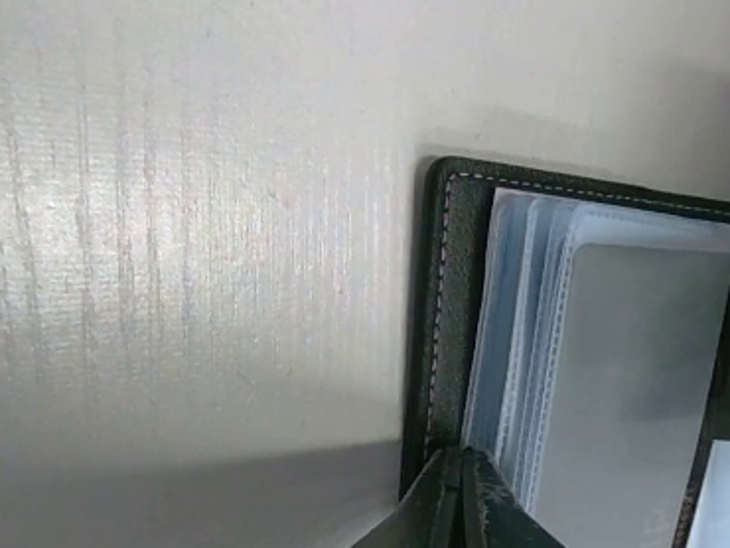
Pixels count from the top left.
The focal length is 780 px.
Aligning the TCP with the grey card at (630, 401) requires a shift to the right.
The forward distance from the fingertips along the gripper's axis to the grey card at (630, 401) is 17 millimeters.
